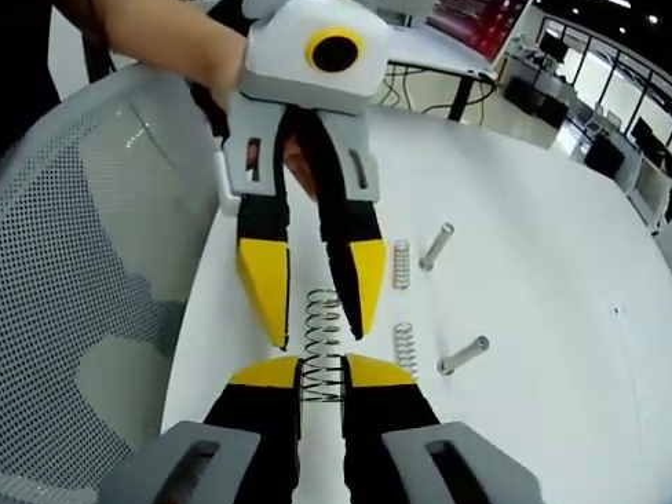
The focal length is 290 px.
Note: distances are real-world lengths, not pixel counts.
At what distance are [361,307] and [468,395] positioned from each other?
16.3cm

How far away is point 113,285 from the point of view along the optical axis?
0.18m

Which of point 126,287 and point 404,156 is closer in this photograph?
point 126,287

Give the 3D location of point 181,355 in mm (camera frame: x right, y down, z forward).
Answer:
(-120, 85, 198)

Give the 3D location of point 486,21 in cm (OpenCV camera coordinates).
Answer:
(30.4, -42.7, 37.1)

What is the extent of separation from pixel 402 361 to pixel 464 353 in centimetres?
5.2

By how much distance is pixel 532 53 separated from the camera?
3.37 metres

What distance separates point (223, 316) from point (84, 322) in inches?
4.64

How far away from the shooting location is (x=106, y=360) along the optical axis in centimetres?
16.3

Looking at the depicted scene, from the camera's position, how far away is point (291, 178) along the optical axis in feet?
1.16

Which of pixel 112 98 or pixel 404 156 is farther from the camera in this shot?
pixel 404 156

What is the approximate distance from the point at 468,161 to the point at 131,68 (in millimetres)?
517

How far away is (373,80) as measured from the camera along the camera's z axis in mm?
136

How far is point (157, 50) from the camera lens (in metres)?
0.17

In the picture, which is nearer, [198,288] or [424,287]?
[198,288]

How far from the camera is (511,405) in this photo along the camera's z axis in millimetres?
210

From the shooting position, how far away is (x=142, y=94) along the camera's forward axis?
200 millimetres

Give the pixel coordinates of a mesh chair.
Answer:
(66, 289)

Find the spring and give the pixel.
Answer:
(322, 333)
